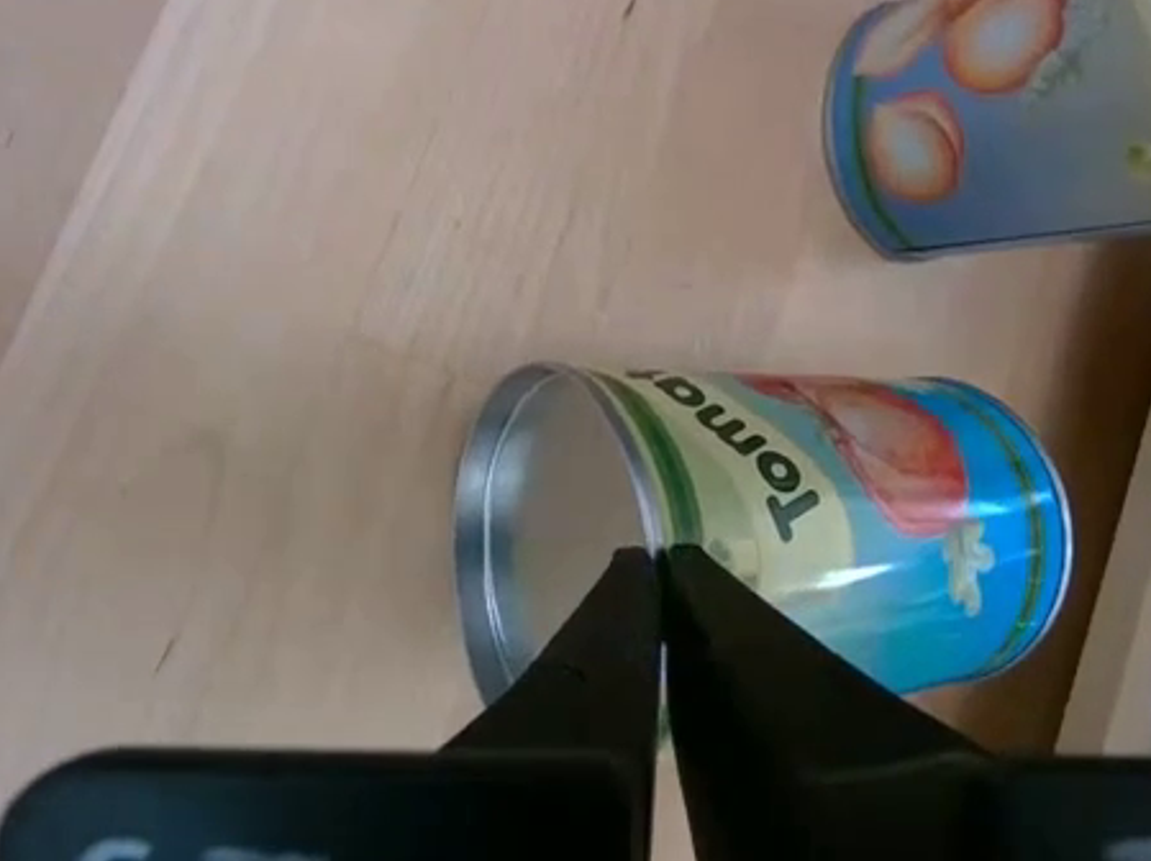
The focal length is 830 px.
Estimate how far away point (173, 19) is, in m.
0.131
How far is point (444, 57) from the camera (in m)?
0.153
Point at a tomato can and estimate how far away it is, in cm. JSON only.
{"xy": [867, 493], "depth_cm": 12.9}
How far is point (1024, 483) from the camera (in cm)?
14.2
